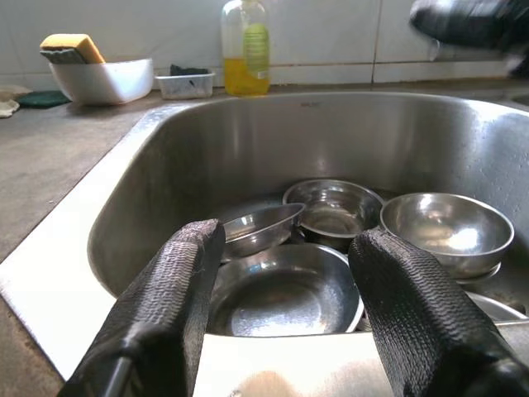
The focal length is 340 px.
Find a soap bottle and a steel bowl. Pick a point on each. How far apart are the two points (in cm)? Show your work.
Soap bottle: at (243, 22), depth ≈ 47.1 cm
Steel bowl: at (459, 229), depth ≈ 45.1 cm
Difference across the image ≈ 41.3 cm
Depth difference = 47.1 - 45.1 = 2.0 cm
Distance = sqrt(difference across the image^2 + depth difference^2) = sqrt(41.3^2 + 2.0^2) = 41.3 cm
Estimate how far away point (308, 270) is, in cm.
40.4
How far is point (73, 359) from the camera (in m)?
0.10
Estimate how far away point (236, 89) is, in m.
0.51
